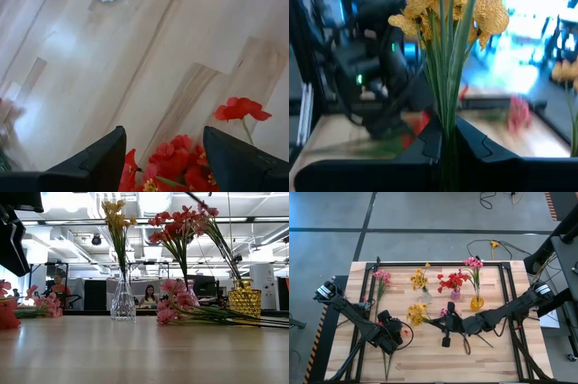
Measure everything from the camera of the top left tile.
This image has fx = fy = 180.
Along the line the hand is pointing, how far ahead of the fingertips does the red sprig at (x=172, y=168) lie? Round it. about 4 cm
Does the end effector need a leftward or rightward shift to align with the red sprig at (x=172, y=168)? right
